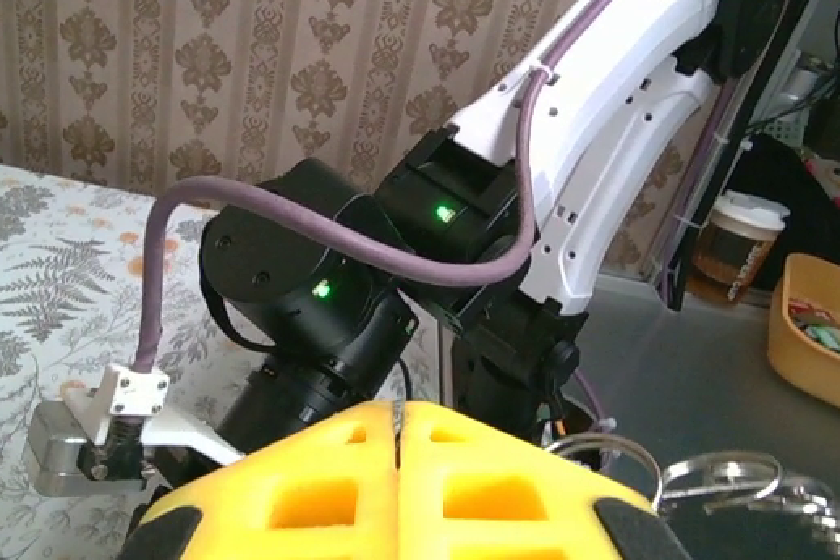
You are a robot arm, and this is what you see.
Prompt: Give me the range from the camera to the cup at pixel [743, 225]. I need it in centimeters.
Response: 76.5 centimeters.

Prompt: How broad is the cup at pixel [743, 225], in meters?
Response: 0.080 meters.

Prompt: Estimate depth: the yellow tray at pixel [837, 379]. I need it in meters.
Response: 0.650 meters.

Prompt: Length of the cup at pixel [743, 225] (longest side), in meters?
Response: 0.141 meters.

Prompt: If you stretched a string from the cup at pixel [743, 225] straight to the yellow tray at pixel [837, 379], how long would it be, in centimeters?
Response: 19.6 centimeters.

